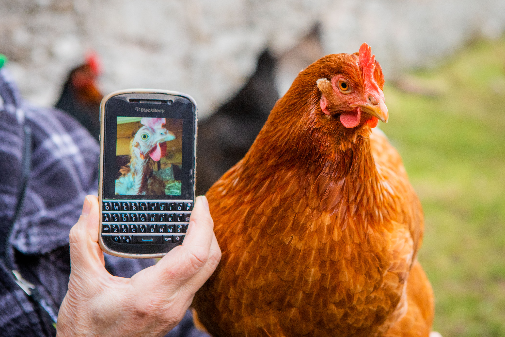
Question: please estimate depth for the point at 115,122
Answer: Its depth is about 36.0 centimeters.

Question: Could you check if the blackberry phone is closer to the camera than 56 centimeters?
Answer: yes

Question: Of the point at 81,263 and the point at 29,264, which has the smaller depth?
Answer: Going with the point at 81,263.

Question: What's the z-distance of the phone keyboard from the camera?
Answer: Around 35.9 centimeters.

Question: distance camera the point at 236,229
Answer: 37.6 centimeters or so.

